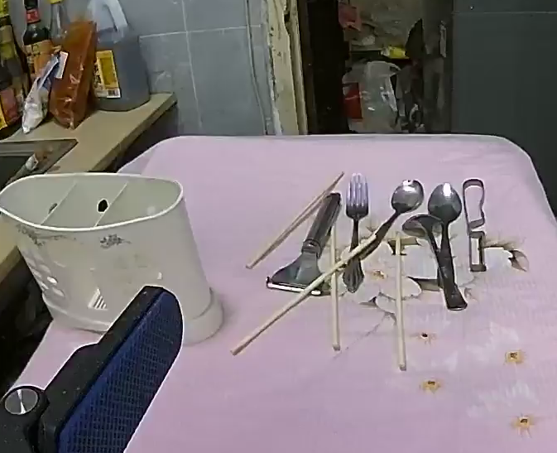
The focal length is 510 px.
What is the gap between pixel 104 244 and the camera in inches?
14.67

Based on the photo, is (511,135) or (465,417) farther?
(511,135)

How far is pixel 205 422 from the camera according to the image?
347 millimetres

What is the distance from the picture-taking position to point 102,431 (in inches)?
3.18

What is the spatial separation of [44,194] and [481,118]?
3.762 ft

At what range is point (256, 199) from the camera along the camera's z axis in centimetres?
60.2

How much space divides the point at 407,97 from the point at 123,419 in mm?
1930

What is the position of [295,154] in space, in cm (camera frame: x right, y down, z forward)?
(2.1, -9.4, 66.1)

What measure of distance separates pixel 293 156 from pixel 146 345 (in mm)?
573

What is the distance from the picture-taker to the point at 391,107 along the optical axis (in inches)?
71.73

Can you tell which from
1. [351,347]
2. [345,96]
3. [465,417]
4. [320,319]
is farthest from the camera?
[345,96]

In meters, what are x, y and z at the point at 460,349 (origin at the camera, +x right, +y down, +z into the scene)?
(0.133, 0.097, 0.362)

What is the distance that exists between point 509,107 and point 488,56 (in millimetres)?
159

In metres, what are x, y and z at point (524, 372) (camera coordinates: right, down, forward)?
(0.170, 0.112, 0.327)

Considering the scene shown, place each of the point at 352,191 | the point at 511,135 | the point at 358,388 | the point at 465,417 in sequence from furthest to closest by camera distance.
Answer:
the point at 511,135 > the point at 352,191 > the point at 358,388 > the point at 465,417

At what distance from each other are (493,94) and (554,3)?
0.295 meters

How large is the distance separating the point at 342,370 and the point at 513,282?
0.172 m

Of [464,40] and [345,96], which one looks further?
[345,96]

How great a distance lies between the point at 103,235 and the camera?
0.367 m

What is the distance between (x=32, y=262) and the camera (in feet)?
1.381

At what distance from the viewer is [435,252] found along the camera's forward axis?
1.548ft

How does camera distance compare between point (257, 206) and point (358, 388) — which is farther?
point (257, 206)

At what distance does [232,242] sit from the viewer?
0.539 metres
